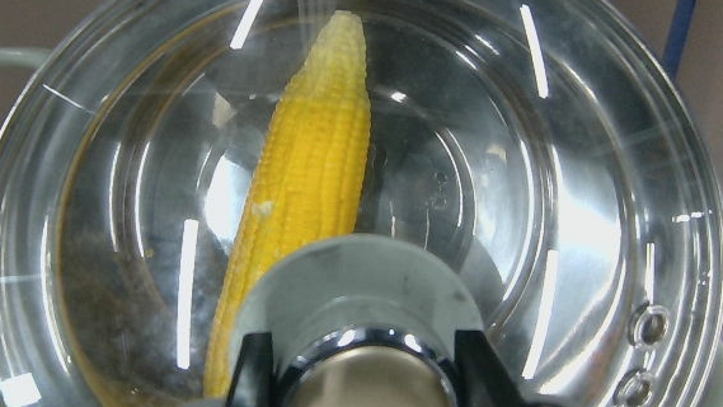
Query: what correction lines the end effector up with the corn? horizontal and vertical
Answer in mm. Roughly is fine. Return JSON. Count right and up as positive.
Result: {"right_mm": -16, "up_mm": 40}
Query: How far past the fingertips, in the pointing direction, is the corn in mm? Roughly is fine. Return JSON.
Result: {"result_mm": 76}
